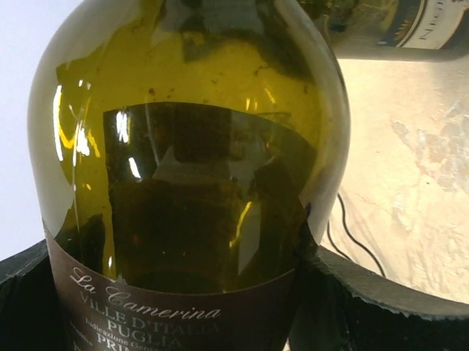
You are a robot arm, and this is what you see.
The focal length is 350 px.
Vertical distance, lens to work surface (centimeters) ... 37.3
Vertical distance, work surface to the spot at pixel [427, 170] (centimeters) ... 0.0
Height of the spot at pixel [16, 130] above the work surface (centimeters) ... 34.9
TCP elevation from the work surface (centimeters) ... 31.1
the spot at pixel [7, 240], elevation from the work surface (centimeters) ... 38.5
